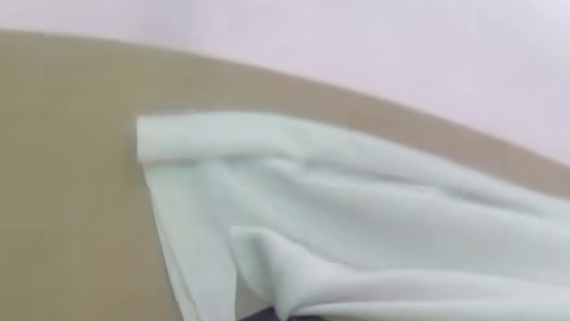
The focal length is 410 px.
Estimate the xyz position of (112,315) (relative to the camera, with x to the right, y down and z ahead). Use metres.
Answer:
(-0.118, 0.103, 0.247)

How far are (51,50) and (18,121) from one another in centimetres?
7.8

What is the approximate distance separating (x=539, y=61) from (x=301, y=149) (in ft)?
1.36

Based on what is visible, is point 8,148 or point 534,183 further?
point 534,183

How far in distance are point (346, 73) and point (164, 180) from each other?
27.0 centimetres

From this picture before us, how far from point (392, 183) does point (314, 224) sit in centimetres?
8.6

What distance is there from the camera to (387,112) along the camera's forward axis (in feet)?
1.29

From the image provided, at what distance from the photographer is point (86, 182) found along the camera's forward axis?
0.924ft

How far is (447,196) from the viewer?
13.91 inches

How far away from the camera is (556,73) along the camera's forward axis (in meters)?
0.51

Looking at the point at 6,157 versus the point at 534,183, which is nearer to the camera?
the point at 6,157

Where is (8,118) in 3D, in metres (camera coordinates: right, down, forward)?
(-0.228, -0.042, 0.284)

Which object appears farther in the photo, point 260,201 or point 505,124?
point 505,124

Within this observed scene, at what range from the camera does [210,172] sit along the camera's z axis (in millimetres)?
308

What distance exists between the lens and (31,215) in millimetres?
258

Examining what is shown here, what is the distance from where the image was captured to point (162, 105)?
1.076 feet

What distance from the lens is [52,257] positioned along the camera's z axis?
0.25 meters

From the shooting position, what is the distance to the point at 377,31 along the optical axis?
48.5cm

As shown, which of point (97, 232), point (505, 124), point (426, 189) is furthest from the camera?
point (505, 124)

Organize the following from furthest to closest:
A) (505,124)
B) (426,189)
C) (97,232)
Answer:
(505,124)
(426,189)
(97,232)

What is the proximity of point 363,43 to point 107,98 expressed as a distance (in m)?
0.31

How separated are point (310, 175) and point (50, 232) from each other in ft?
0.67

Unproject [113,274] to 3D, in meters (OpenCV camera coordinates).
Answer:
(-0.120, 0.077, 0.260)
